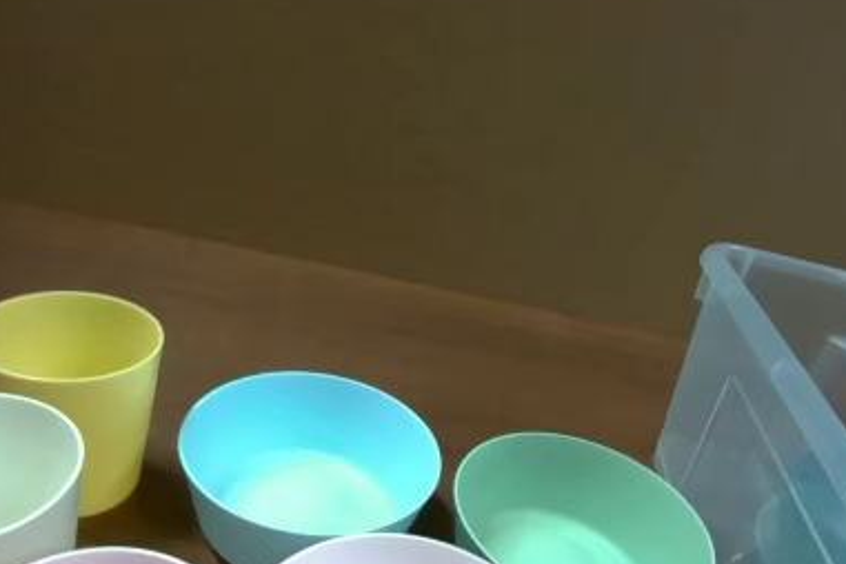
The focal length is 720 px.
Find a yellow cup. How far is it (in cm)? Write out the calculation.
Position in the image: (63, 345)
Endpoints: (21, 296), (144, 448)
Size in pixels = sqrt((144 - 21)^2 + (448 - 296)^2) = 196 px
Actual size: about 8.6 cm
Depth = focal length * actual size / size in pixels = 720 * 8.6 / 196 = 31.6 cm
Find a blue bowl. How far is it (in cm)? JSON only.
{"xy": [309, 454], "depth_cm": 38.8}
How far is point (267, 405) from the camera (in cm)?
37.1
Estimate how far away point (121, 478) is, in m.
0.328
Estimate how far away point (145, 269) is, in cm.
55.4
